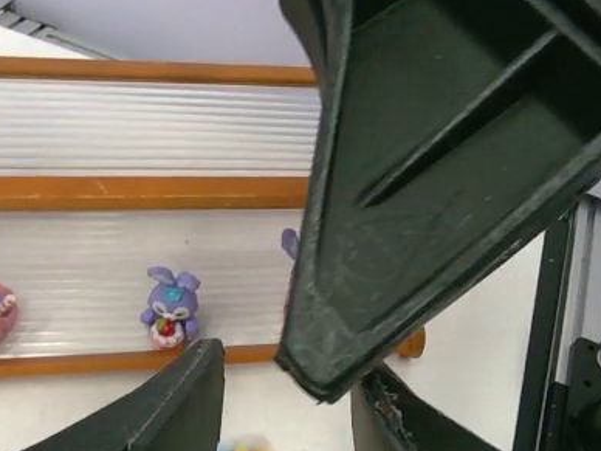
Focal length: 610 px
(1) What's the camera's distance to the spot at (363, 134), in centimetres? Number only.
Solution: 12.3
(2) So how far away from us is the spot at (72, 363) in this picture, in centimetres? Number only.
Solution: 43.9
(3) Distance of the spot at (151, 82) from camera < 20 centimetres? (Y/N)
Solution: N
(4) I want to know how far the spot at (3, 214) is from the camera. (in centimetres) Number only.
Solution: 54.3
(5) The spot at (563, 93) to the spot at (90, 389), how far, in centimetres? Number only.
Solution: 42.3
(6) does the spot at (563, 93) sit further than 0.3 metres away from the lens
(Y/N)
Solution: N
